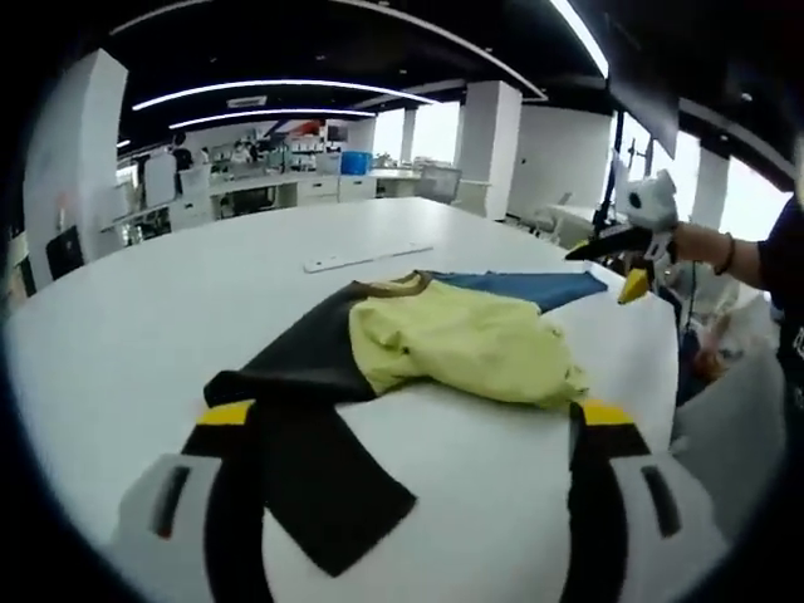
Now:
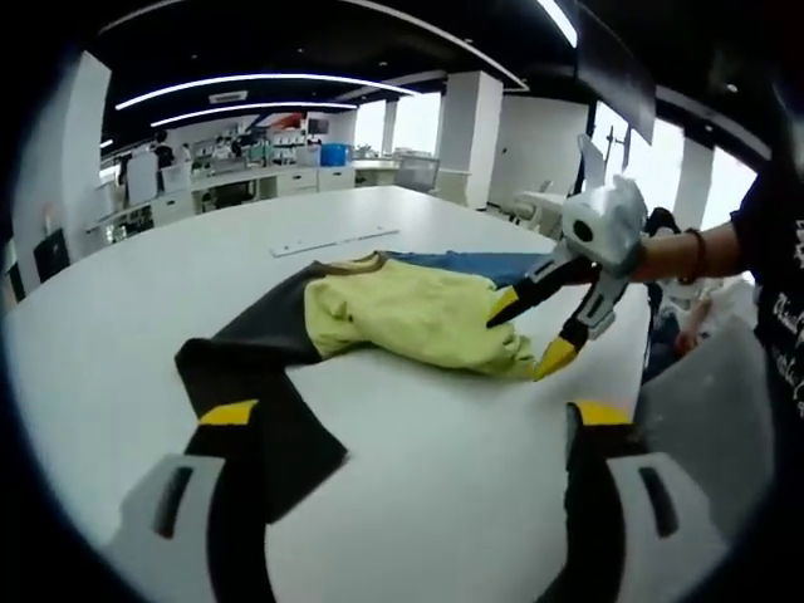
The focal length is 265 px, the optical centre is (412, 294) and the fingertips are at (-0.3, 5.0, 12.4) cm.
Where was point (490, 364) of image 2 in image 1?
[551, 399]
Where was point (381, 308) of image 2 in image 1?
[436, 338]
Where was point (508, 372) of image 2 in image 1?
[564, 406]
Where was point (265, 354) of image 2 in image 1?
[313, 391]
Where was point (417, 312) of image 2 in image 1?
[475, 343]
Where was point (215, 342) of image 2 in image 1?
[254, 376]
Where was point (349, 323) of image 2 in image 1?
[405, 355]
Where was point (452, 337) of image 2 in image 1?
[513, 370]
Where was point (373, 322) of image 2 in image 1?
[431, 354]
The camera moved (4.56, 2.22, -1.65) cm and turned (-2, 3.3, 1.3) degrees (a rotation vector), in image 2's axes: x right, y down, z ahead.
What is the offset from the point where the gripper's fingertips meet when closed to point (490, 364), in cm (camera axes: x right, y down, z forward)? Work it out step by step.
In image 1: (551, 399)
Lens distortion: too large to triangulate
Depth ≈ 24.2 cm
Right of the camera ≈ 7.5 cm
Down from the camera ≈ 6.8 cm
From the fingertips = (right, down, depth) - fingertips = (7.5, 6.8, 24.2) - (-0.3, 5.0, 12.4) = (7.8, 1.8, 11.8) cm
Between the fingers? no
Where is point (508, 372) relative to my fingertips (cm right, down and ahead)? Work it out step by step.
In image 1: (564, 406)
Lens distortion: too large to triangulate
Depth ≈ 25.2 cm
Right of the camera ≈ 9.8 cm
Down from the camera ≈ 8.0 cm
From the fingertips = (right, down, depth) - fingertips = (9.8, 8.0, 25.2) - (-0.3, 5.0, 12.4) = (10.1, 3.0, 12.8) cm
Between the fingers? no
